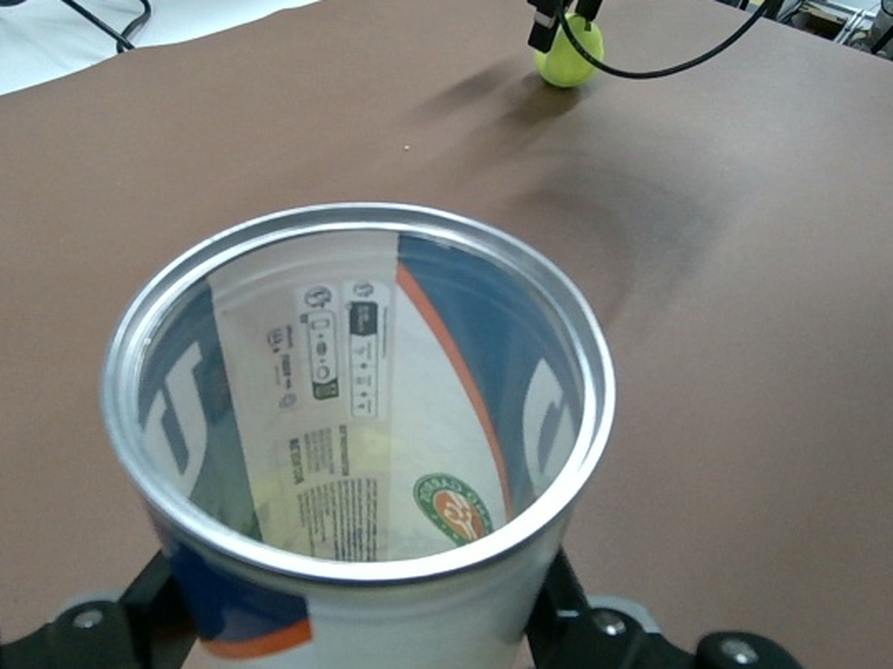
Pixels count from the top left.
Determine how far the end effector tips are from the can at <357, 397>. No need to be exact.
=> 0.05m
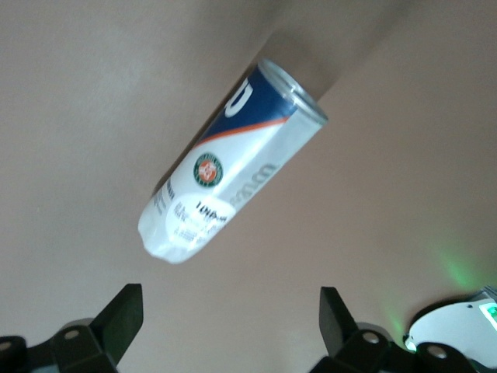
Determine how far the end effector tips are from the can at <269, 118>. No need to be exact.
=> 0.13m
